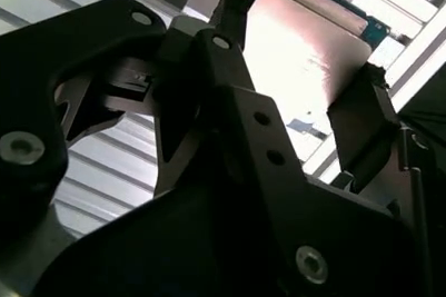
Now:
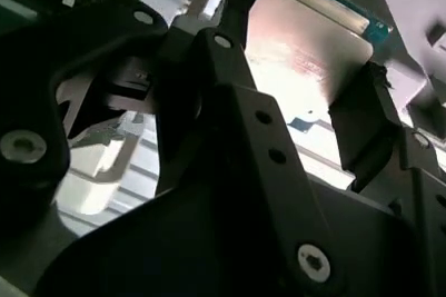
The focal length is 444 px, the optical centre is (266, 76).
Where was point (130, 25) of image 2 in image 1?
on the gripper
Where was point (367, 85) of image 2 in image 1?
on the gripper
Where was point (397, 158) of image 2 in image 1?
on the gripper
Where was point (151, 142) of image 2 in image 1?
out of view
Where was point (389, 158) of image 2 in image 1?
on the gripper
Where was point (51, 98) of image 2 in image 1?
on the gripper
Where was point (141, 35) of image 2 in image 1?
on the gripper
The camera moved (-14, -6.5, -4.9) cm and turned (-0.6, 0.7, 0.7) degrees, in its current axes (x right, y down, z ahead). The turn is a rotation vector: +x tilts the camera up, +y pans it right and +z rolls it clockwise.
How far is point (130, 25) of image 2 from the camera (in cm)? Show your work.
In image 1: it moves with the camera, so can't triangulate
Depth by eye ~ 10.3 cm
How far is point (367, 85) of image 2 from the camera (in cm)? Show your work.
In image 1: it moves with the camera, so can't triangulate
Depth by eye ~ 14.2 cm
